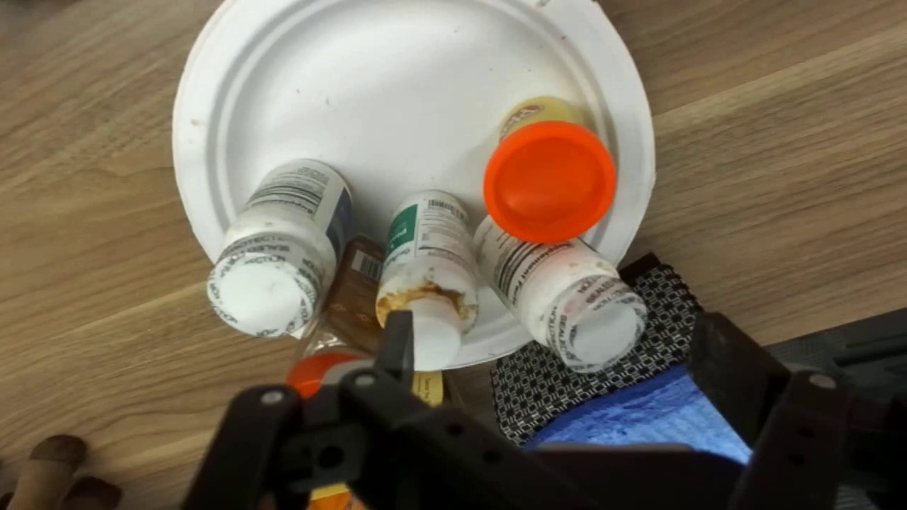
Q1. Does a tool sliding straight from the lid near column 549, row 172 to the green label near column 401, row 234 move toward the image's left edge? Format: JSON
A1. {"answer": "yes"}

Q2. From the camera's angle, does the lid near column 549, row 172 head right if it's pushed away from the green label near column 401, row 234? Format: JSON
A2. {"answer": "yes"}

